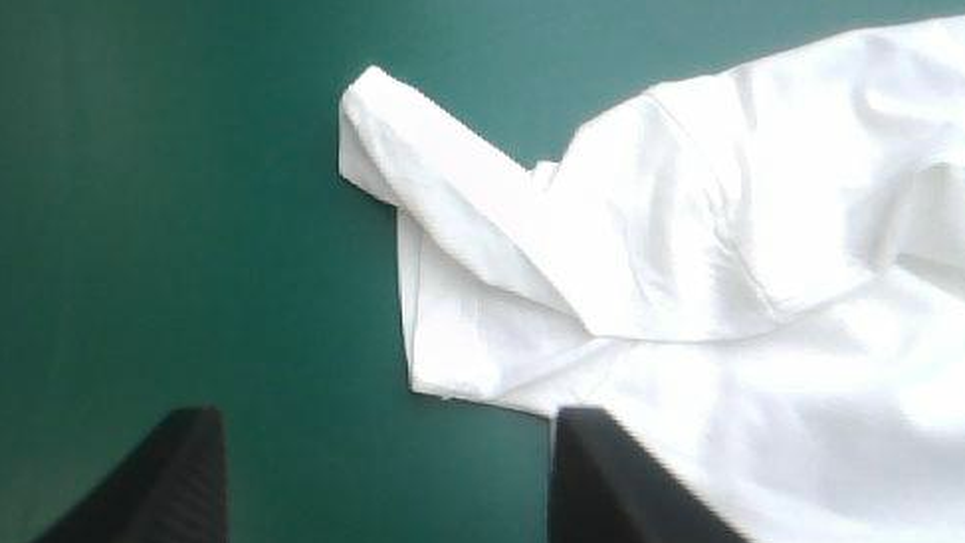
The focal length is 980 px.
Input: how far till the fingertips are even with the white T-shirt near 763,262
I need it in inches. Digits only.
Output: 8.8
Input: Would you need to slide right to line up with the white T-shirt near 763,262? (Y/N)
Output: Y
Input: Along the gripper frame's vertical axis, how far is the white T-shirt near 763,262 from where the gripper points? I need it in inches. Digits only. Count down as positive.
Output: 2.7
